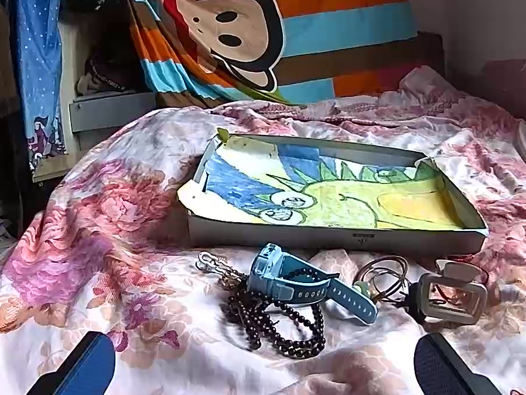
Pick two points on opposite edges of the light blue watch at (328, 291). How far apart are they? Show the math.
Real span ≈ 10.9 cm
Edge pixels: (252, 264), (376, 309)
Apparent span = √((376 - 252)² + (309 - 264)²) = 132 px
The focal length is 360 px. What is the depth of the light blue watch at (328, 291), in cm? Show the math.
Distance = focal length · real span / apparent span = 360 · 10.9 / 132 = 29.7 cm
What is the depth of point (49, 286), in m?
0.300
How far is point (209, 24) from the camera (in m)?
1.506
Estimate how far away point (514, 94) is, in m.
1.250
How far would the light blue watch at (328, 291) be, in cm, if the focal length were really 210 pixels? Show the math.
Distance = focal length · real span / apparent span = 210 · 10.9 / 132 = 17.3 cm
